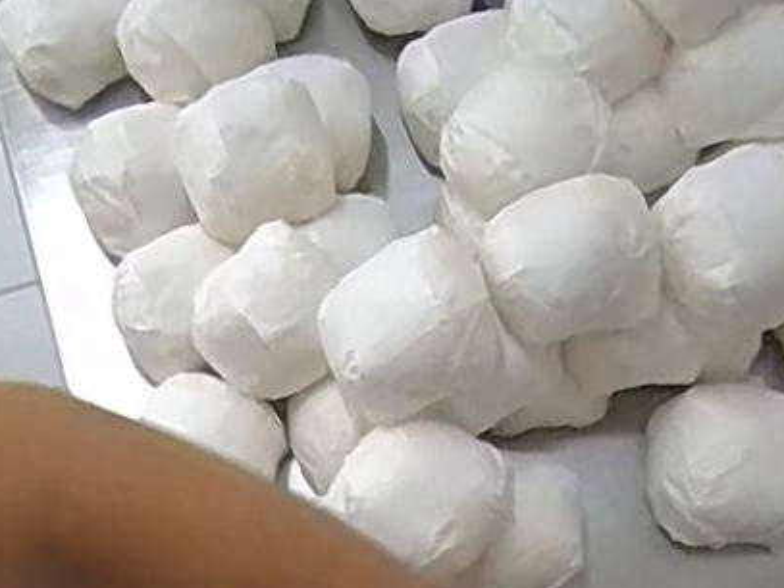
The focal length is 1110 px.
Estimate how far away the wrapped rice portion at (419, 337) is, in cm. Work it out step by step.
Edge pixels: (328, 363), (486, 287)
Real span ≈ 8.6 cm
Span in the image = √((486 - 328)² + (363 - 287)²) = 175 px
Depth = focal length · real span / span in the image = 1110 · 8.6 / 175 = 54.5 cm
